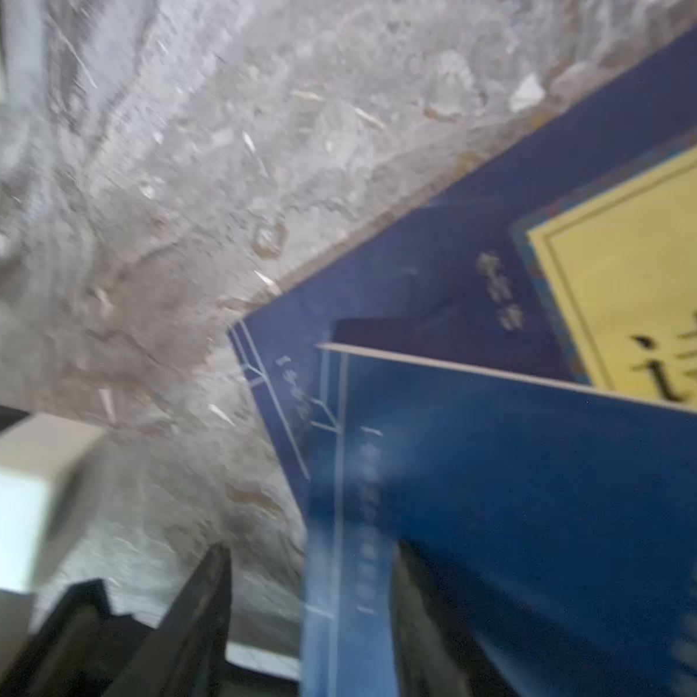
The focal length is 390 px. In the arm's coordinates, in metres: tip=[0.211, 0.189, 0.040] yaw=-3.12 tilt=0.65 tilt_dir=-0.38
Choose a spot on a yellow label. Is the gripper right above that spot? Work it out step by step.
Yellow label: pixel (694, 308)
Spot straight below the gripper: (343, 536)
Offset right in the picture: about 0.062 m
Offset up in the picture: about 0.061 m
Picture right, in the arm's axes = (cos(yaw), sin(yaw)) = (cos(-3.12), sin(-3.12)) = (-1.000, -0.022)
Picture up, in the arm's axes = (-sin(yaw), cos(yaw)) = (0.022, -1.000)
Move = offset right * picture right + offset up * picture up = 0.062 * (-1.000, -0.022) + 0.061 * (0.022, -1.000) = (-0.061, -0.062) m
Target = tip + move = (0.211, 0.189) + (-0.061, -0.062) = (0.150, 0.127) m
Distance to move = sqrt((-0.061)^2 + (-0.062)^2) = 0.087 m
Lined up (within 0.02 m)? 0.087 >= 0.02, so no
